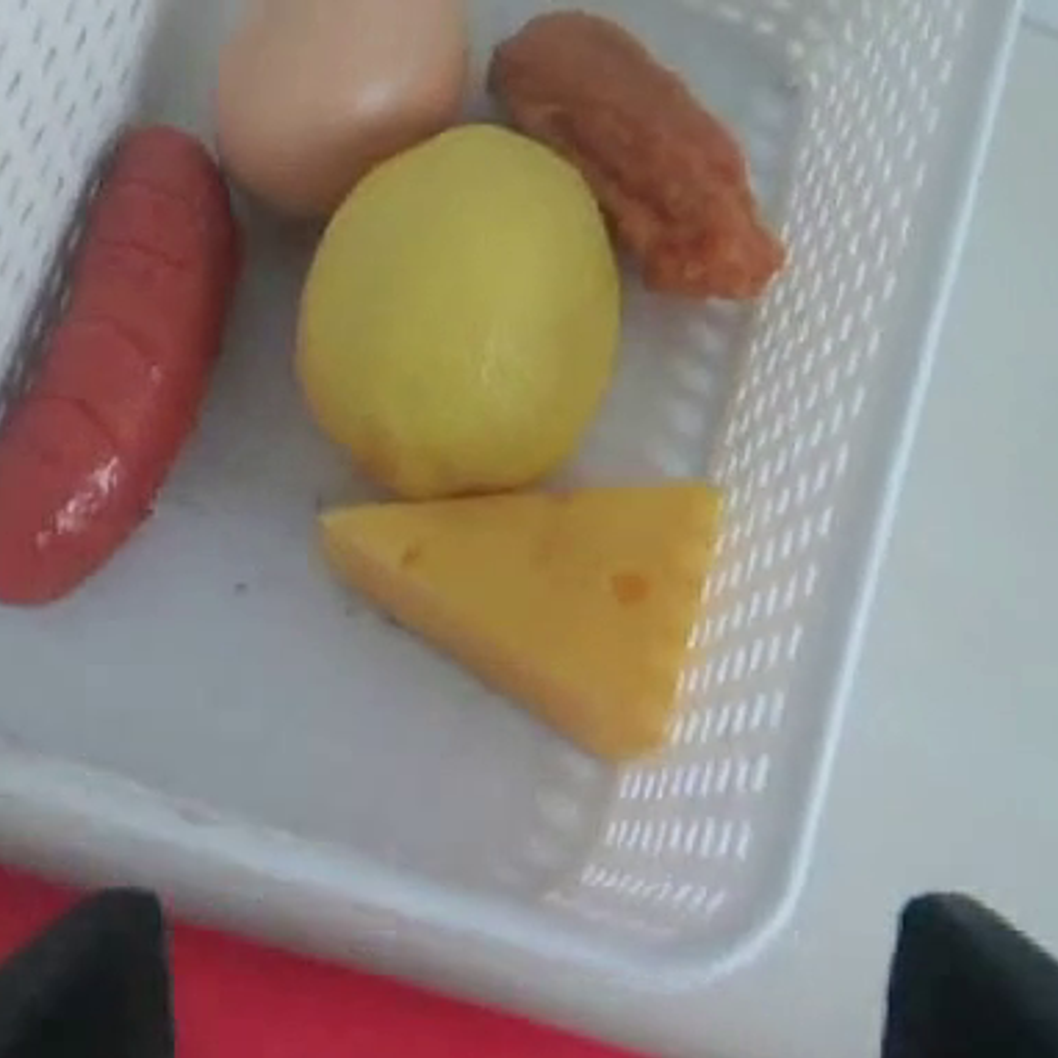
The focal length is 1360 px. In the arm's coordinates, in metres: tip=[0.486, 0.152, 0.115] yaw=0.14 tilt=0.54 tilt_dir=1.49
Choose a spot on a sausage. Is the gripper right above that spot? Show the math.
Sausage: pixel (76, 463)
Going straight down, the gripper lands at: (475, 947)
Error right in the image ≈ -0.062 m
Error up in the image ≈ 0.074 m
Image right, in the arm's axes = (cos(yaw), sin(yaw)) = (cos(0.14), sin(0.14)) = (0.990, 0.140)
Image up, in the arm's axes = (-sin(yaw), cos(yaw)) = (-0.140, 0.990)
Move = error right * image right + error up * image up = -0.062 * (0.990, 0.140) + 0.074 * (-0.140, 0.990) = (-0.072, 0.065) m
New position = tip + move = (0.486, 0.152) + (-0.072, 0.065) = (0.414, 0.217) m
Length of the move = sqrt((-0.072)^2 + 0.065^2) = 0.097 m
Lined up (within 0.02 m)? 0.097 >= 0.02, so no
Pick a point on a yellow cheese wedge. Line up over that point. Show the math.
Yellow cheese wedge: pixel (563, 596)
Going straight down, the gripper lands at: (475, 947)
Error right in the image ≈ 0.021 m
Error up in the image ≈ 0.055 m
Image right, in the arm's axes = (cos(yaw), sin(yaw)) = (cos(0.14), sin(0.14)) = (0.990, 0.140)
Image up, in the arm's axes = (-sin(yaw), cos(yaw)) = (-0.140, 0.990)
Move = error right * image right + error up * image up = 0.021 * (0.990, 0.140) + 0.055 * (-0.140, 0.990) = (0.013, 0.057) m
New position = tip + move = (0.486, 0.152) + (0.013, 0.057) = (0.499, 0.209) m
Length of the move = sqrt(0.013^2 + 0.057^2) = 0.058 m
Already lined up (within 0.02 m)? 0.058 >= 0.02, so no
